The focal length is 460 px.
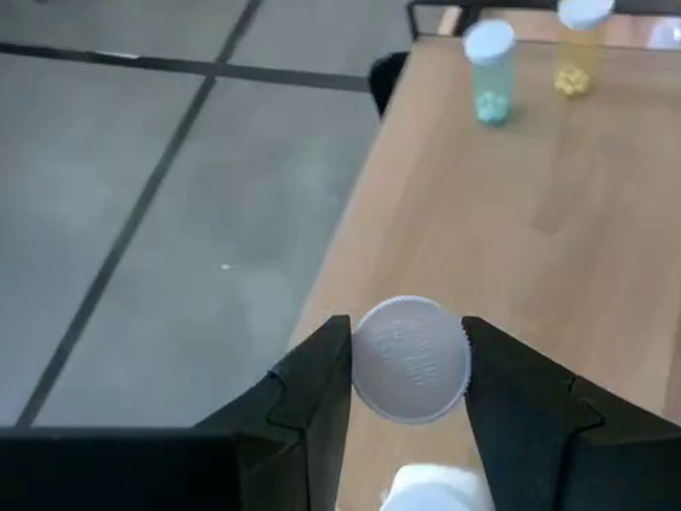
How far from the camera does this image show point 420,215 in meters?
0.287

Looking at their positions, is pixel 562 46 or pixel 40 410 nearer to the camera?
pixel 562 46

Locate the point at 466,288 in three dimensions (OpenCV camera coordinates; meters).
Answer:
(0.072, 0.019, 0.259)

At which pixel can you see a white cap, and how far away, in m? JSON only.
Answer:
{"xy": [410, 359], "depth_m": 0.096}

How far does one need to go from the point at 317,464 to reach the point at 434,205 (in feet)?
0.781

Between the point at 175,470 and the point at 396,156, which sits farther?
the point at 396,156

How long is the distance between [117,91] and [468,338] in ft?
7.942

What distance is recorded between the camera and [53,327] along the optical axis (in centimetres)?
171.8

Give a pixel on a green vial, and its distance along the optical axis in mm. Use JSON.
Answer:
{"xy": [490, 71], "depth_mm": 260}

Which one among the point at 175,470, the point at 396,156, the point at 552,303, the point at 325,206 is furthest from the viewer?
the point at 325,206

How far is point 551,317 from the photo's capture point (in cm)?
23.7

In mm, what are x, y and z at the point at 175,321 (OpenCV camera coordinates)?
(-540, 217, 1546)

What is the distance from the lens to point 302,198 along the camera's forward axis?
61.25 inches

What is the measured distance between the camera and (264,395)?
68mm

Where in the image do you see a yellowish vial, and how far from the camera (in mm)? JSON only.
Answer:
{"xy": [575, 44], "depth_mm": 253}

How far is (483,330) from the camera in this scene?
9.5cm

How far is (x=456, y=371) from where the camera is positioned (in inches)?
3.65

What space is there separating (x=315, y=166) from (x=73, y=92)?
1.434m

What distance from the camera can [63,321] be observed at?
1.708 metres

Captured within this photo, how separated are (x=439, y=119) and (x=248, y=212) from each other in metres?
1.357
